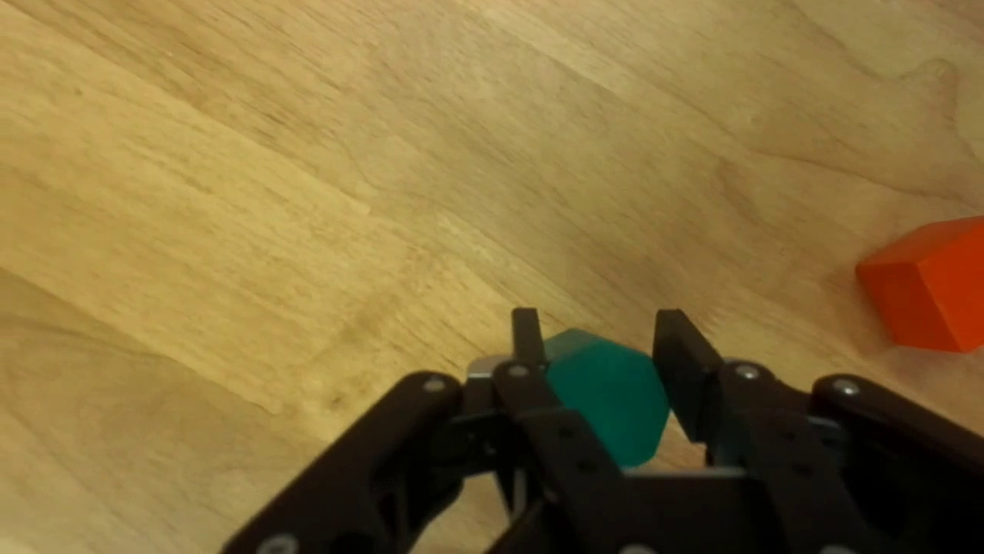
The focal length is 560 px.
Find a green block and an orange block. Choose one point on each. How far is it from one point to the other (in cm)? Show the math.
Green block: pixel (603, 378), depth ≈ 15.4 cm
Orange block: pixel (920, 278), depth ≈ 17.3 cm
Offset in the image plane ≈ 10.4 cm
Depth offset = 17.3 − 15.4 = 1.9 cm
Distance = √(offset in the image plane² + depth offset²) = √(10.4² + 1.9²) = 10.6 cm
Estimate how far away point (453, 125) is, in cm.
19.3
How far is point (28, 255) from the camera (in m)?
0.186
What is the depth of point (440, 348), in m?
0.192
